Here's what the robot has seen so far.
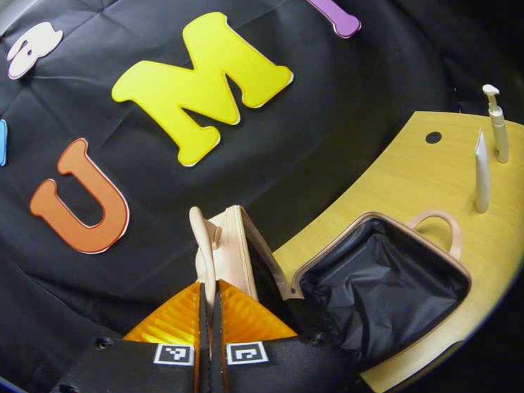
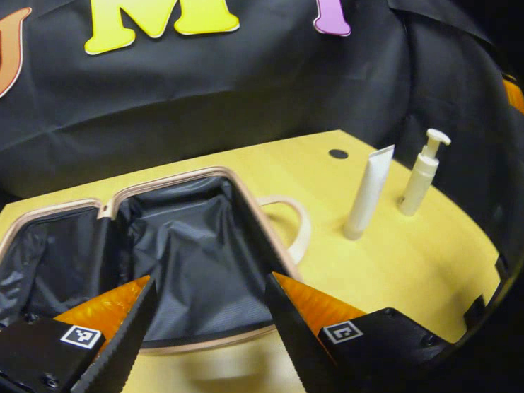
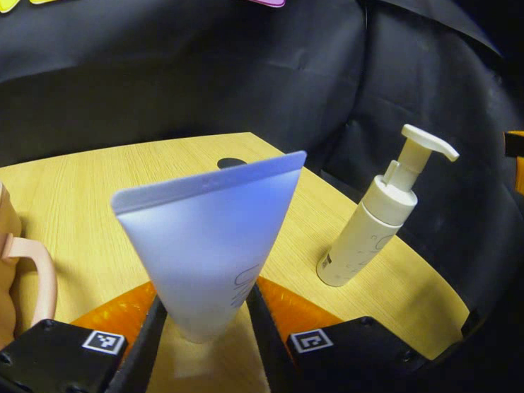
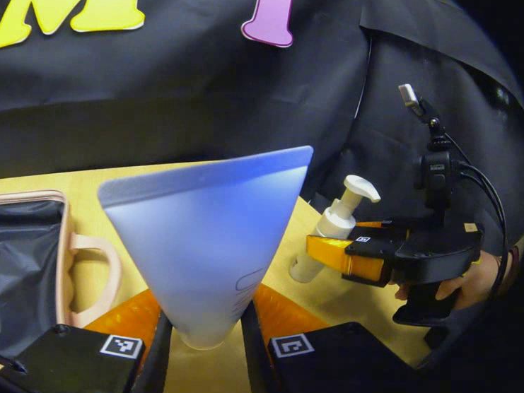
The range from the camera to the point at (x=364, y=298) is 31.1 centimetres.
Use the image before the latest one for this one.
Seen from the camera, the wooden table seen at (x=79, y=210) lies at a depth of 20.6 centimetres.
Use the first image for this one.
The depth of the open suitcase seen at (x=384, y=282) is 33.2 centimetres.
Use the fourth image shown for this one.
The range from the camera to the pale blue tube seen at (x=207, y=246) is 5.6 centimetres.
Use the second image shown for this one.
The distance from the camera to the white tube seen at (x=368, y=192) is 26.9 centimetres.
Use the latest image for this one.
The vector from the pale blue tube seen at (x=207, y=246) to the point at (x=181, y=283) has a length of 2.0 centimetres.
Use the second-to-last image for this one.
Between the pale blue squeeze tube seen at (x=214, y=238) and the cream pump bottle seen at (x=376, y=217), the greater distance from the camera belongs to the cream pump bottle.
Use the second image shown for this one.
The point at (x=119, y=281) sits 23.4 centimetres from the camera.
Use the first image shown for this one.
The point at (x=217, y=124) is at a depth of 46.7 centimetres.
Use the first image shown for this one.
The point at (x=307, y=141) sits 52.5 centimetres from the camera.
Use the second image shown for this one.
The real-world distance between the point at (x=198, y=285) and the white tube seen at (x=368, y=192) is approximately 25.3 centimetres.
